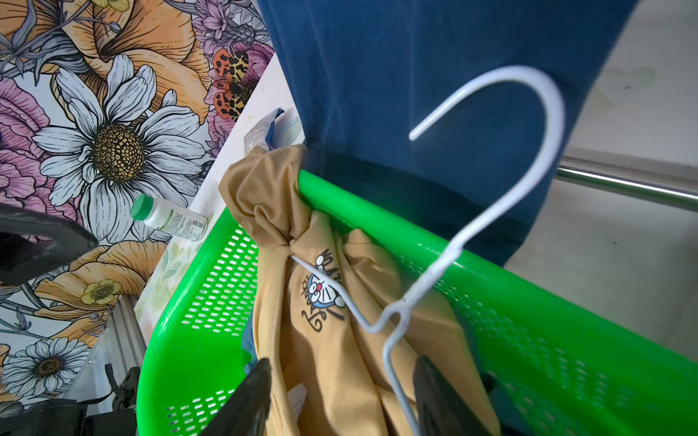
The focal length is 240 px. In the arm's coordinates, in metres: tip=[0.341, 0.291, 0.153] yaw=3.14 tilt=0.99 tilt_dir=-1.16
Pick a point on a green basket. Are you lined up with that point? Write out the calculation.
Green basket: at (377, 211)
Where the gripper would land if it went straight down: (392, 360)
Error right in the image ≈ -0.002 m
Error up in the image ≈ 0.084 m
Image right, in the arm's axes = (cos(yaw), sin(yaw)) = (cos(3.14), sin(3.14)) = (-1.000, 0.002)
Image up, in the arm's axes = (-sin(yaw), cos(yaw)) = (-0.002, -1.000)
Move = error right · image right + error up · image up = -0.002 · (-1.000, 0.002) + 0.084 · (-0.002, -1.000) = (0.002, -0.084) m
Goal = tip + move = (0.341, 0.291) + (0.002, -0.084) = (0.343, 0.207) m
Distance to move = √(0.002² + (-0.084)²) = 0.084 m
Lined up (within 0.02 m)? 0.084 ≥ 0.02, so no
